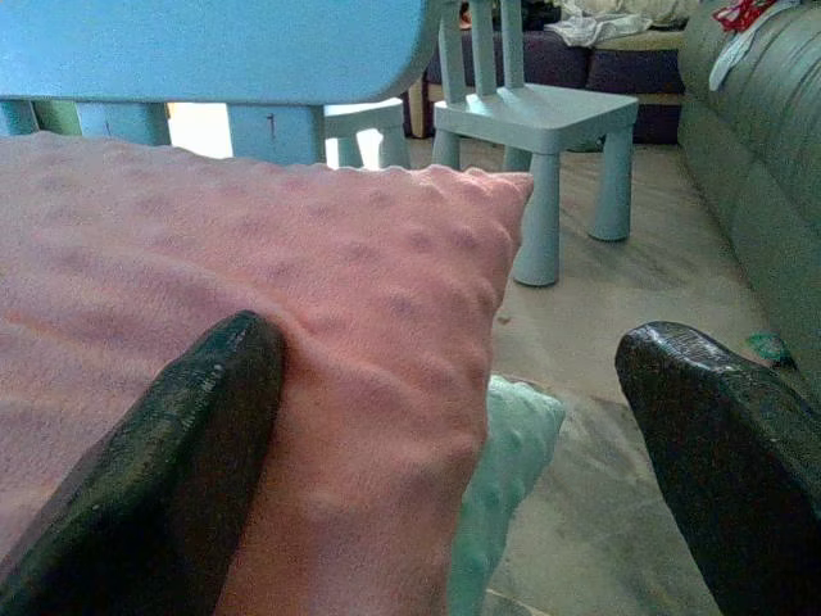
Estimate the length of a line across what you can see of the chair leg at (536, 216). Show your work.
Actual size ≈ 24.2 cm
Edges: (536, 154), (536, 285)
Size in the image = 285 - 154 = 131 px
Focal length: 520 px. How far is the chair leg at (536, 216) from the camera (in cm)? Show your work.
Depth = focal length * actual size / size in the image = 520 * 24.2 / 131 = 96.1 cm
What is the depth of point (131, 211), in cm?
15.0
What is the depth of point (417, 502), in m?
0.095
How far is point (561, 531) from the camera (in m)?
0.583
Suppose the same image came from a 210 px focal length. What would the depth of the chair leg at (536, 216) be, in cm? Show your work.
Depth = focal length * actual size / size in the image = 210 * 24.2 / 131 = 38.8 cm
